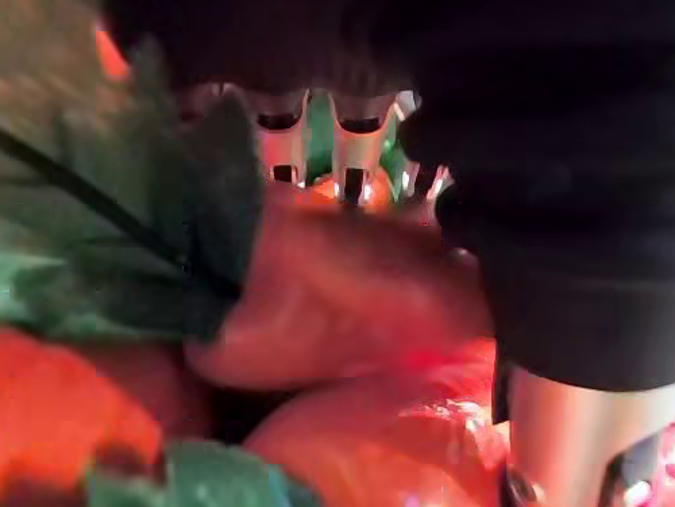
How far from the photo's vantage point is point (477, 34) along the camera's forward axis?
0.062m

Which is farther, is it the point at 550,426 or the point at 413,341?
the point at 413,341

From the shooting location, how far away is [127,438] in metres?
0.082

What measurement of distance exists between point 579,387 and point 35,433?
0.313 ft

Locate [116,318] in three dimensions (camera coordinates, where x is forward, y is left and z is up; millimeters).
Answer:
(106, 56, -17)

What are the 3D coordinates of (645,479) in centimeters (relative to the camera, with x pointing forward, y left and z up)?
(7.1, -5.9, -4.3)

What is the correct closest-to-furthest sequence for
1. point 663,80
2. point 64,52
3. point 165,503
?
point 663,80
point 165,503
point 64,52

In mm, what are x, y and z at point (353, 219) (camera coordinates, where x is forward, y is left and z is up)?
(101, -4, 8)

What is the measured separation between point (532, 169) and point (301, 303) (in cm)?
6.3

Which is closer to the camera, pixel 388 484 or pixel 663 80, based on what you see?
pixel 663 80

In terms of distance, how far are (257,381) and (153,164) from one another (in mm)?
61

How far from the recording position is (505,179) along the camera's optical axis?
0.178 feet

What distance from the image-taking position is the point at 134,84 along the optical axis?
105mm

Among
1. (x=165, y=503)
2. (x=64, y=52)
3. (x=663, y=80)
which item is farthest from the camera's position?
(x=64, y=52)

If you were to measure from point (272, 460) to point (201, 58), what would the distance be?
3.36 inches

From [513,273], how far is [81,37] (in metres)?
0.106

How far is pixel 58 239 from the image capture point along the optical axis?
107 millimetres

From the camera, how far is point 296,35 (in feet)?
0.294

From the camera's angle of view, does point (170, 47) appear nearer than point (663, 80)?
No

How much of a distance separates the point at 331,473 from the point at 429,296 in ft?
0.149

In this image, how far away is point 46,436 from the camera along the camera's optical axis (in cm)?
7.6

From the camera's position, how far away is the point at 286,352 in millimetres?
101

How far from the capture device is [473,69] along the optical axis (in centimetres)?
6.7
